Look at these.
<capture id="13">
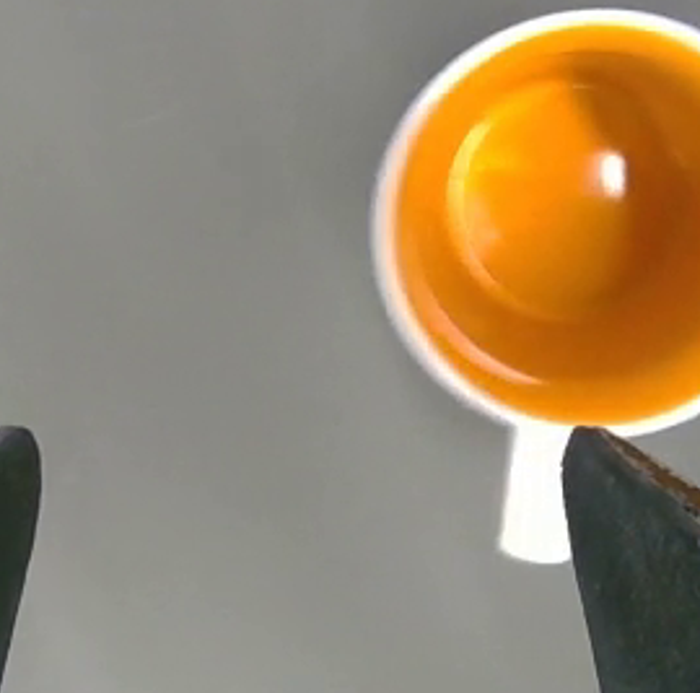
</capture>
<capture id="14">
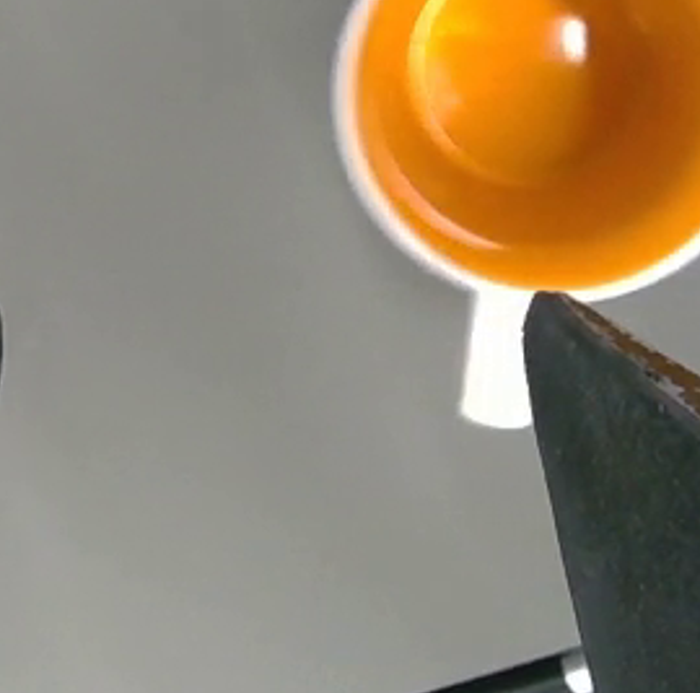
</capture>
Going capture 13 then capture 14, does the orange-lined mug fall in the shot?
No.
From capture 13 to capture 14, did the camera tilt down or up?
Down.
